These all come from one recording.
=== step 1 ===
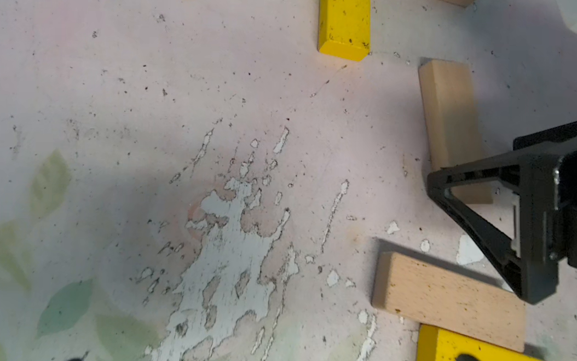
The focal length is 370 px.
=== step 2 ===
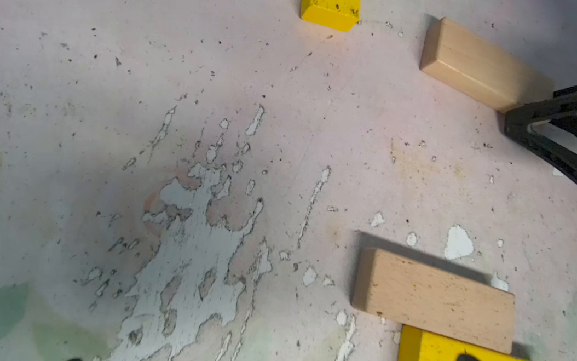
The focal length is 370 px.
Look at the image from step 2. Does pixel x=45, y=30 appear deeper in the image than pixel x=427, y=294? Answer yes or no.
no
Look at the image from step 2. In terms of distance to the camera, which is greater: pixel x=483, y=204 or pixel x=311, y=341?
Pixel x=483, y=204, I'd say.
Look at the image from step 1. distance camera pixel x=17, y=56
That's 6.8 in.
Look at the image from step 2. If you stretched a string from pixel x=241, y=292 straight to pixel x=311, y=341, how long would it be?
I'd say 1.6 in.
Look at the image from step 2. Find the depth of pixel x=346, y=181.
It's about 7.7 in away.
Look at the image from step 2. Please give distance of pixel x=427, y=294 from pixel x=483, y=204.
Looks like 2.9 in.
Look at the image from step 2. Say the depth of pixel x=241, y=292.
The camera is 6.7 in from pixel x=241, y=292.
